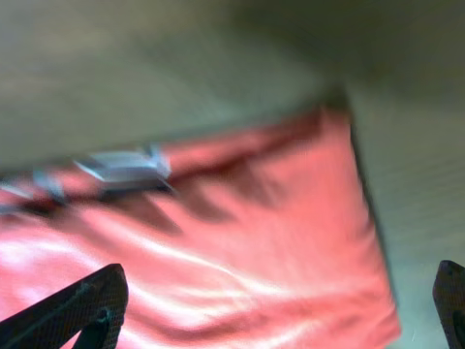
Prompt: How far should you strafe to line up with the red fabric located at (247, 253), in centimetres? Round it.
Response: 2 cm to the left

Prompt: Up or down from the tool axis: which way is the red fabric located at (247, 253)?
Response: down

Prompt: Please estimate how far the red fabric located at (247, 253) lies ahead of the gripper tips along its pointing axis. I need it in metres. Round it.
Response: 0.08 m

